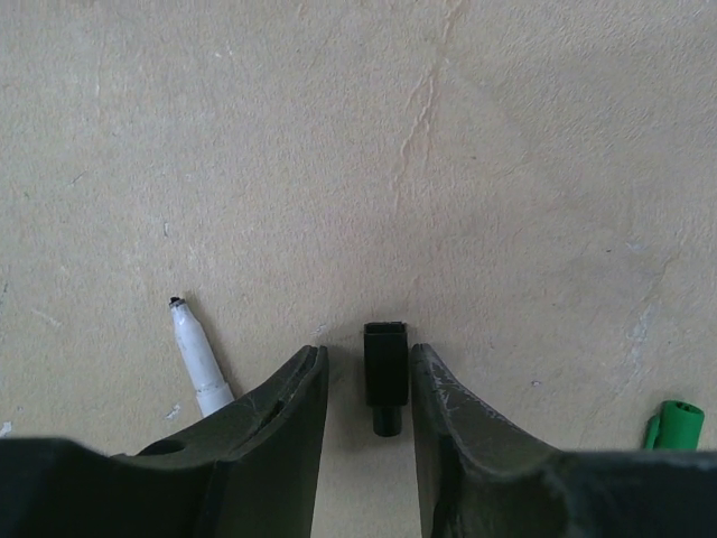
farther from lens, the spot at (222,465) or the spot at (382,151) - The spot at (382,151)
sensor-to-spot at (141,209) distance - 150 millimeters
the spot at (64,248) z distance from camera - 153 millimeters
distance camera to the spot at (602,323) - 148 millimeters
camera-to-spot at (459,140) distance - 142 millimeters
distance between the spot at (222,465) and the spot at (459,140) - 113 millimeters
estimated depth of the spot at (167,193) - 149 millimeters
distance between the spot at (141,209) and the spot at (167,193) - 9 millimeters
